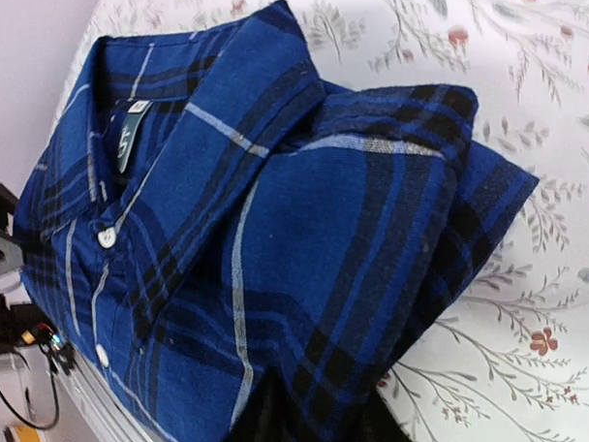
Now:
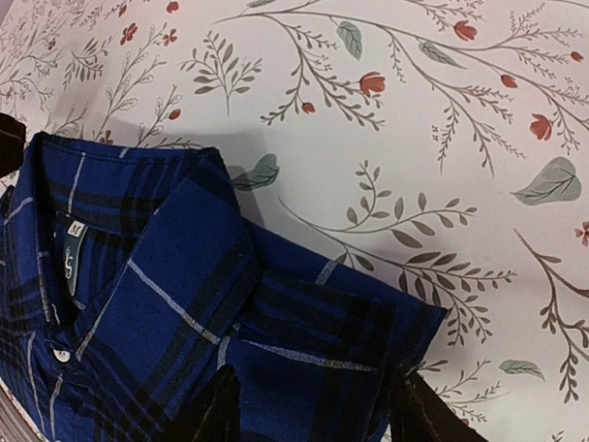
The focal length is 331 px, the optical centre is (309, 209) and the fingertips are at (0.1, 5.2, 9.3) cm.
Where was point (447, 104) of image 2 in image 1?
[518, 48]
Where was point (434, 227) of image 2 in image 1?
[515, 144]
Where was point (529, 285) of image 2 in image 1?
out of view
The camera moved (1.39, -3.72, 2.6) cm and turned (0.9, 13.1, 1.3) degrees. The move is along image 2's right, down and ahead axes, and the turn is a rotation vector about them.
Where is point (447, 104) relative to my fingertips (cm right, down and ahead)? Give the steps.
In image 1: (518, 48)
Lens distortion: too large to triangulate
Depth by eye ≈ 12.7 cm
Right of the camera ≈ 5.8 cm
Down from the camera ≈ -4.5 cm
From the fingertips = (right, down, depth) - fingertips = (5.8, -4.5, 12.7) - (0.1, 5.2, 9.3) = (5.7, -9.7, 3.4) cm
Would the fingertips close on that exact spot? no
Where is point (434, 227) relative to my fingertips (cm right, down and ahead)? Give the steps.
In image 1: (515, 144)
Lens distortion: too large to triangulate
Depth by eye ≈ 12.5 cm
Right of the camera ≈ 4.9 cm
Down from the camera ≈ 0.7 cm
From the fingertips = (right, down, depth) - fingertips = (4.9, 0.7, 12.5) - (0.1, 5.2, 9.3) = (4.8, -4.5, 3.2) cm
Would the fingertips close on that exact spot? no
